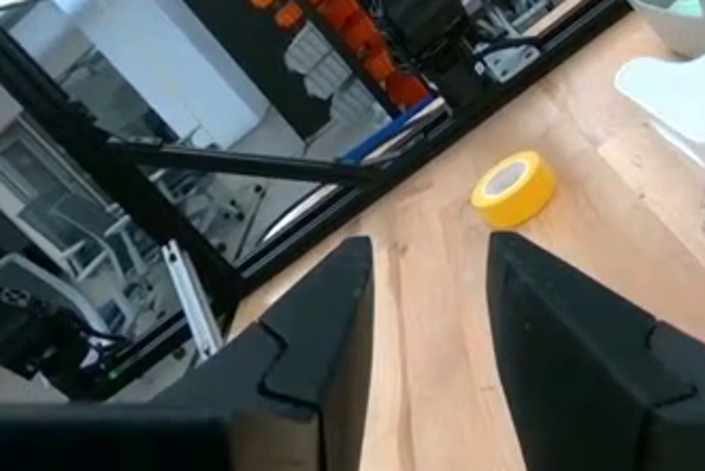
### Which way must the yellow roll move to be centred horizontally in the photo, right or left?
Left

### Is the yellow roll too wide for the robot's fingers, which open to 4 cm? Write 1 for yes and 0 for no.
1

